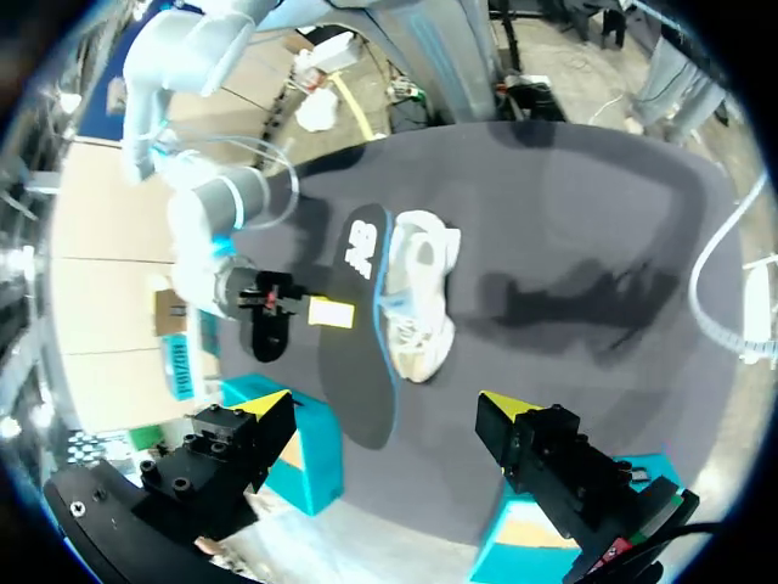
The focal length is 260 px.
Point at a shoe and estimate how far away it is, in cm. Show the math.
Location: (422, 248)
Endpoints: (413, 381), (424, 211)
Span in the image = sqrt((424 - 413)^2 + (381 - 211)^2) = 170 px
Actual span ≈ 27.7 cm
Depth = focal length * actual span / span in the image = 260 * 27.7 / 170 = 42.4 cm
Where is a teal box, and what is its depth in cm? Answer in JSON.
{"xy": [309, 487], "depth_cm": 45.5}
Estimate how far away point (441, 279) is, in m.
0.384
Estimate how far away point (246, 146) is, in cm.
178.4
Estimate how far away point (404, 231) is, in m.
0.400
